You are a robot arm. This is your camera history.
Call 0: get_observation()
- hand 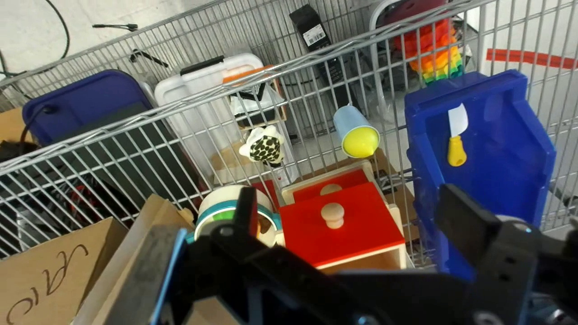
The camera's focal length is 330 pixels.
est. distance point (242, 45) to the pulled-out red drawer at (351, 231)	81.2 centimeters
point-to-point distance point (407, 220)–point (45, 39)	113.1 centimeters
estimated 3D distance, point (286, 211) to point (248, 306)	28.8 centimeters
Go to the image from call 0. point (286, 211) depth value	38.8 centimeters
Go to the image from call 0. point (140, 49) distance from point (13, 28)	35.9 centimeters
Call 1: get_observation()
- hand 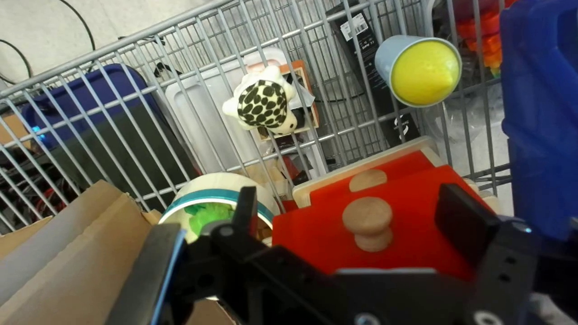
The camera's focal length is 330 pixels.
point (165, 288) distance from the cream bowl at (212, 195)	20.9 centimeters
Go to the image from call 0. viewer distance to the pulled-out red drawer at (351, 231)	33.5 centimeters
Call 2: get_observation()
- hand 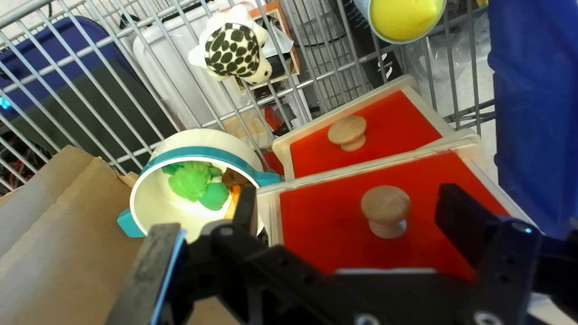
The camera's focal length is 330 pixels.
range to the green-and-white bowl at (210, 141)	30.0 centimeters
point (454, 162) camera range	19.6 centimeters
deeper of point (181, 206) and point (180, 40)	point (180, 40)
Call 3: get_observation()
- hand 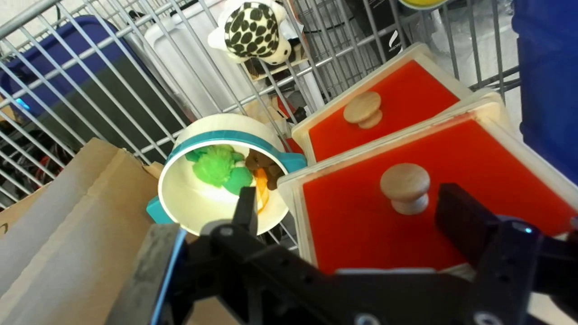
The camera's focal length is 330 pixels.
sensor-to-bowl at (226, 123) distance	30.2 centimeters
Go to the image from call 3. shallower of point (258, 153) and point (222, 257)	point (222, 257)
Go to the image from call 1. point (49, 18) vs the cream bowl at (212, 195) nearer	the cream bowl at (212, 195)
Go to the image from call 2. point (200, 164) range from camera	32.2 centimeters
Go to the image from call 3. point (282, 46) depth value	27.3 centimeters
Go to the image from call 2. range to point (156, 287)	8.8 centimeters
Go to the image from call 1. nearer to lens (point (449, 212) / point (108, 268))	point (449, 212)
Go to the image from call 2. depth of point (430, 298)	8.6 centimeters
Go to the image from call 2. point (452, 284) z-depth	9.1 centimeters
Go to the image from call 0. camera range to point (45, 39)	99.8 centimeters
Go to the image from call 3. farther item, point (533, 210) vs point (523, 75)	point (523, 75)
